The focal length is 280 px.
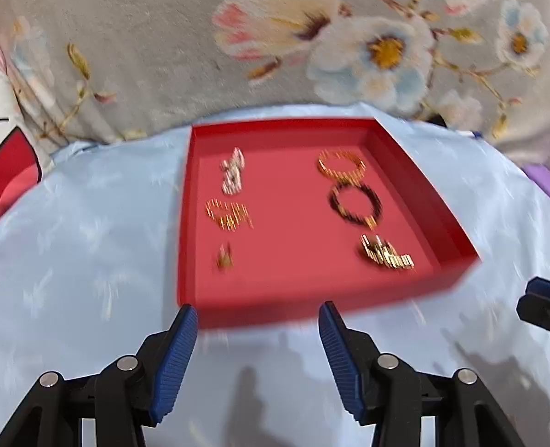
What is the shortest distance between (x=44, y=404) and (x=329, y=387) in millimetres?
169

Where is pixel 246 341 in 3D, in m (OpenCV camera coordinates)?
(-0.020, 0.085, 0.191)

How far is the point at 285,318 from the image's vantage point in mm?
192

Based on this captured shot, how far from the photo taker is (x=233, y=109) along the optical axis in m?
0.43

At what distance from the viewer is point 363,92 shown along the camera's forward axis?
1.400ft

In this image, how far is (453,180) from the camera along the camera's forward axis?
34.7 centimetres

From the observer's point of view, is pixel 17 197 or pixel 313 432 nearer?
pixel 313 432

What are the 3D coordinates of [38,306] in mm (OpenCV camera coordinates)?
(-221, 77, 188)

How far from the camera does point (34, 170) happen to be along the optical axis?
31.1cm

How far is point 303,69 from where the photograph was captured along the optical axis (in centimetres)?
39.2

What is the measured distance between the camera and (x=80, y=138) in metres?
0.40

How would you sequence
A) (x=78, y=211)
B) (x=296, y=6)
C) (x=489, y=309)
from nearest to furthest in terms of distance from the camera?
(x=489, y=309)
(x=78, y=211)
(x=296, y=6)

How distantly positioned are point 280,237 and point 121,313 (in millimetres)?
159

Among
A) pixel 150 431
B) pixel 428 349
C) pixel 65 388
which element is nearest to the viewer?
pixel 65 388

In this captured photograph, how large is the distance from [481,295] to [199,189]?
32.4 cm

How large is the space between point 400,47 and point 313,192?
298 mm

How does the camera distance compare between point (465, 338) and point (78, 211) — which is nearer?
point (465, 338)

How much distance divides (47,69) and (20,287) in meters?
0.35

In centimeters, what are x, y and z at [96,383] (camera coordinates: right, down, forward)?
(-4.9, 4.5, 5.8)

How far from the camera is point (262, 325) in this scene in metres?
0.20

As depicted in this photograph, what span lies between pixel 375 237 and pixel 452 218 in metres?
0.08

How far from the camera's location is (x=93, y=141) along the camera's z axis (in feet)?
1.35

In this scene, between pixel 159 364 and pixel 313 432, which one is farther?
pixel 313 432
